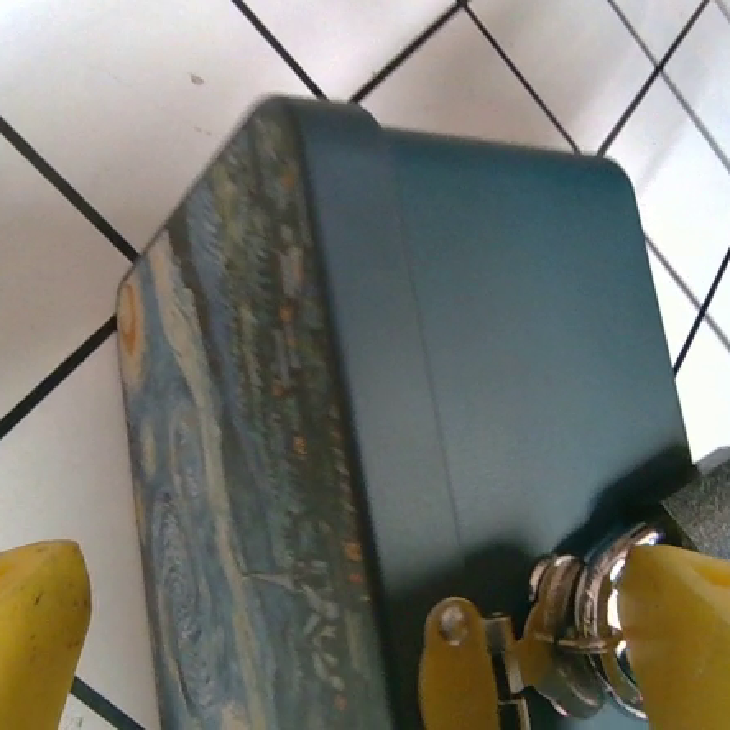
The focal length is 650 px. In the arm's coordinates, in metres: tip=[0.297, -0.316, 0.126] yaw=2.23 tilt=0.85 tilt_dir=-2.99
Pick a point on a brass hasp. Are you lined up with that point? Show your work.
Brass hasp: at (454, 645)
Going straight down, the gripper lands at: (353, 575)
Error right in the picture ≈ 0.010 m
Error up in the picture ≈ -0.009 m
Picture right, in the arm's axes = (cos(yaw), sin(yaw)) = (cos(2.23), sin(2.23)) = (-0.612, 0.790)
Picture up, in the arm's axes = (-sin(yaw), cos(yaw)) = (-0.790, -0.612)
Move = error right × picture right + error up × picture up = 0.010 × (-0.612, 0.790) + (-0.009) × (-0.790, -0.612) = (0.001, 0.013) m
Goal = tip + move = (0.297, -0.316) + (0.001, 0.013) = (0.298, -0.303) m
Distance to move = √(0.001² + 0.013²) = 0.013 m
Lined up (within 0.02 m)? 0.013 < 0.02, so yes
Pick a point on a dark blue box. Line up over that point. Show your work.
Dark blue box: at (512, 369)
Going straight down, the gripper lands at: (353, 575)
Error right in the picture ≈ 0.022 m
Error up in the picture ≈ 0.030 m
Picture right, in the arm's axes = (cos(yaw), sin(yaw)) = (cos(2.23), sin(2.23)) = (-0.612, 0.790)
Picture up, in the arm's axes = (-sin(yaw), cos(yaw)) = (-0.790, -0.612)
Move = error right × picture right + error up × picture up = 0.022 × (-0.612, 0.790) + 0.030 × (-0.790, -0.612) = (-0.037, -0.001) m
Goal = tip + move = (0.297, -0.316) + (-0.037, -0.001) = (0.260, -0.317) m
Distance to move = √((-0.037)² + (-0.001)²) = 0.037 m
Lined up to begin with (within 0.02 m)? 0.037 ≥ 0.02, so no
